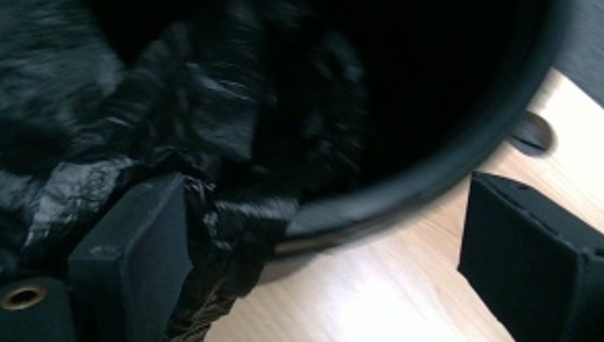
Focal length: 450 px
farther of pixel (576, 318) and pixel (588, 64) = pixel (588, 64)
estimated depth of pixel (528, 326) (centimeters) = 8
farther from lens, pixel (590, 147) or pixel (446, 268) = pixel (590, 147)
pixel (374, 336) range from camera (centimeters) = 36
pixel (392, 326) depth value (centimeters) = 36
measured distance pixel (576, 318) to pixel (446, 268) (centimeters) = 33
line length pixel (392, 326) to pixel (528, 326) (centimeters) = 30
